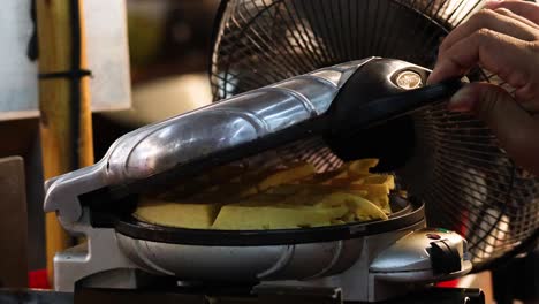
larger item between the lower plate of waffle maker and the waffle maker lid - the waffle maker lid
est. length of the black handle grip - 3in
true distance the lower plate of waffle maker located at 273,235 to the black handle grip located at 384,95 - 5in
